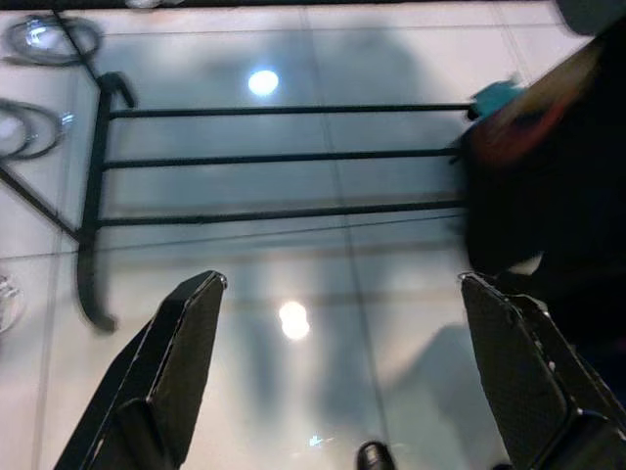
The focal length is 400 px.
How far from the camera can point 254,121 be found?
863mm

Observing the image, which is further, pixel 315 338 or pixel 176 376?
pixel 315 338

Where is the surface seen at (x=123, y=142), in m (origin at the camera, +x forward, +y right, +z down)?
(0.807, -0.392, -0.181)

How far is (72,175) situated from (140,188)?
0.445 ft

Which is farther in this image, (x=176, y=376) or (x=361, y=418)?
(x=361, y=418)

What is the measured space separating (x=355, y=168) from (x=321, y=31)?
0.393 m

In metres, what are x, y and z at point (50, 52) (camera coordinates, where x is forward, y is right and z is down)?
(0.867, -0.582, -0.392)

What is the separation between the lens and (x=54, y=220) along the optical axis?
49.9cm

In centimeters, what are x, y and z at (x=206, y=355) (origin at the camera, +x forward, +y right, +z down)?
(9.7, -2.7, 3.1)

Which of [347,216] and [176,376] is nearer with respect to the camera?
[176,376]

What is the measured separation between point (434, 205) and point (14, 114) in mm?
886

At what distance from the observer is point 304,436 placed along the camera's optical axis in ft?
2.129

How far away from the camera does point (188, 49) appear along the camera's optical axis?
3.001 ft

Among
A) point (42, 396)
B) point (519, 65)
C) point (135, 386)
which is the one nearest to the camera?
point (135, 386)

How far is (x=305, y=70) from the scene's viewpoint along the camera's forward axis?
0.929 metres

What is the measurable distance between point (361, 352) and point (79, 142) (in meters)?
0.703

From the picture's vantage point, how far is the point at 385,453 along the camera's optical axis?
0.647m

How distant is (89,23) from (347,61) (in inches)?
23.85

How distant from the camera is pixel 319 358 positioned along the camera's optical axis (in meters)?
0.700

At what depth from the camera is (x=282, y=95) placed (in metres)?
0.894

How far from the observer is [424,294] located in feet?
2.509

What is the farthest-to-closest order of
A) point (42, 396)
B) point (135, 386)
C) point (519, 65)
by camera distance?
point (519, 65) → point (42, 396) → point (135, 386)

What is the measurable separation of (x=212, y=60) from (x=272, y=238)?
0.458 m
